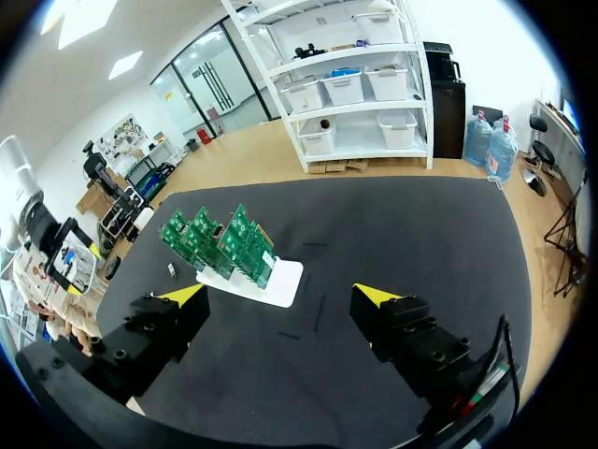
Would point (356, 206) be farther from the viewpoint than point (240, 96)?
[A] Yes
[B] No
[B]
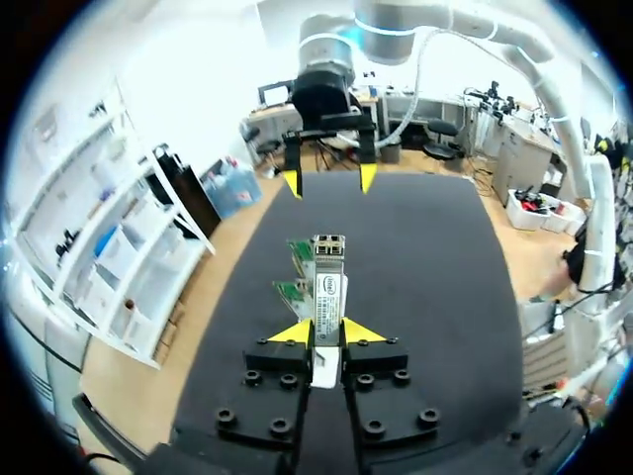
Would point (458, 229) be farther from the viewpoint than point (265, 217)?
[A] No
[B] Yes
[A]
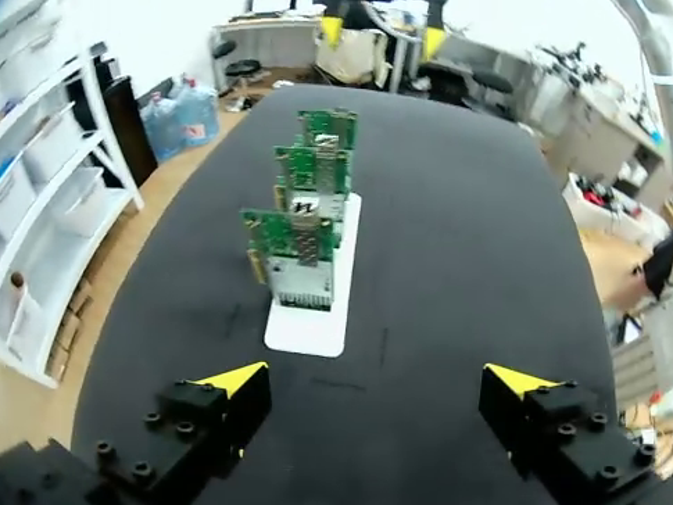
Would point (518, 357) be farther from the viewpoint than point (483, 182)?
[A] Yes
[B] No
[B]
